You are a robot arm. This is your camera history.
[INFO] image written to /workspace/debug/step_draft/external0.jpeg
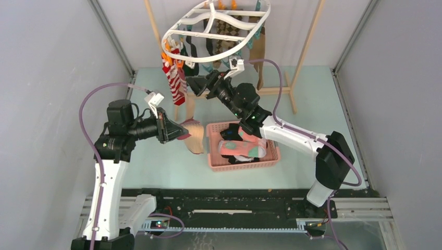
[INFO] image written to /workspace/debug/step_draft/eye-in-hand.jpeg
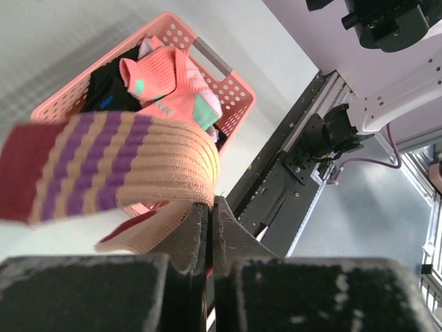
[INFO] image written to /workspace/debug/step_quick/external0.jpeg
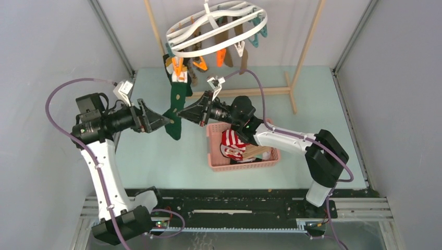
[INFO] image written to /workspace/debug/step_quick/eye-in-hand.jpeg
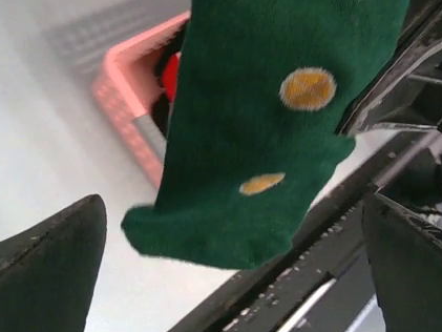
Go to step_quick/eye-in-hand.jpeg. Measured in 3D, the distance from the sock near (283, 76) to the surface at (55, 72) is 37.3 cm.
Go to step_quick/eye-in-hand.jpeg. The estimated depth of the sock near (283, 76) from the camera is 14.5 cm.
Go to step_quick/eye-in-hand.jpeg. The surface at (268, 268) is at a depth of 55.9 cm.
